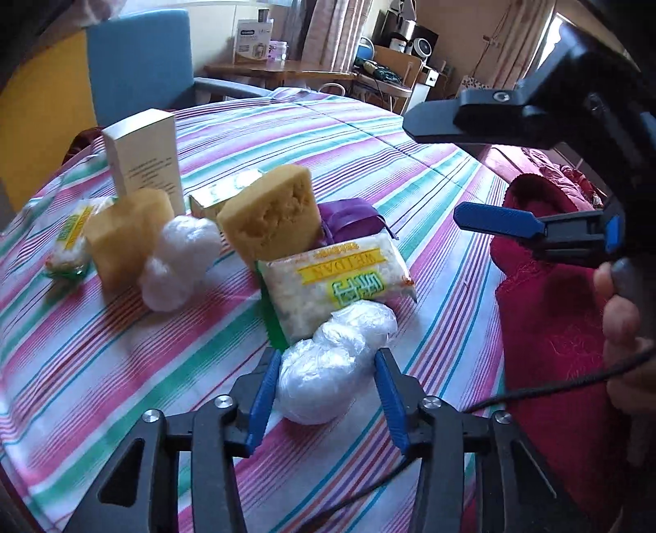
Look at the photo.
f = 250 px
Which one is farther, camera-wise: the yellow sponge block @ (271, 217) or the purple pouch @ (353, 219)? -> purple pouch
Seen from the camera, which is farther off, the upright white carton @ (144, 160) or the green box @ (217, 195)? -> green box
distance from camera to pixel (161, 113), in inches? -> 5.2
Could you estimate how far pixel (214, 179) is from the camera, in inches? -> 9.4
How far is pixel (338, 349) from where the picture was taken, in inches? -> 4.5
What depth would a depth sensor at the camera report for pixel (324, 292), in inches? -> 5.8
